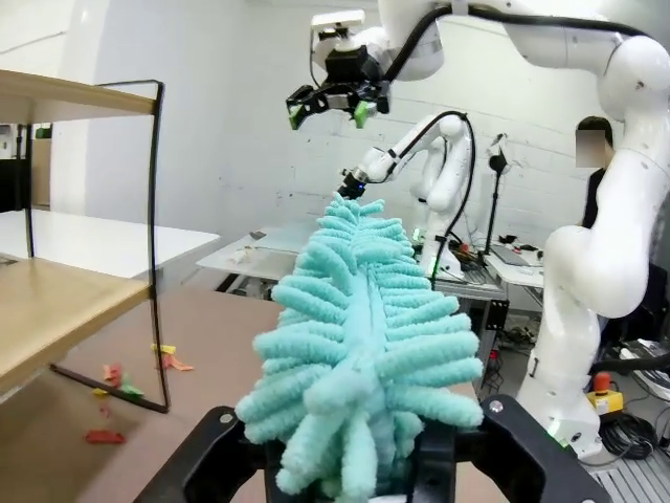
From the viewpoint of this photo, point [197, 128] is 258.3 centimetres away.
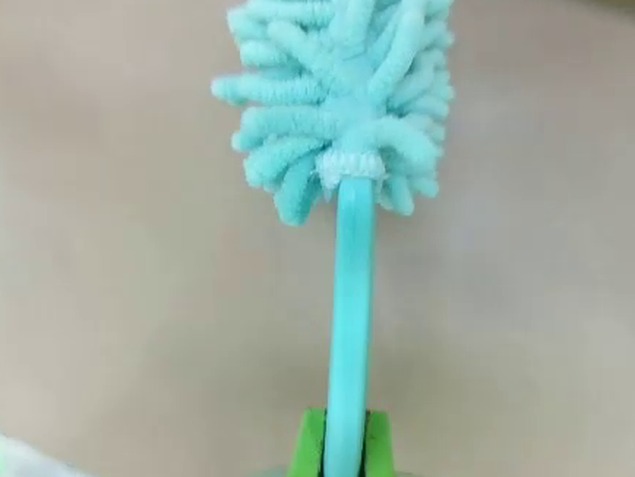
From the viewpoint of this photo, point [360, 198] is 13.5 centimetres away.
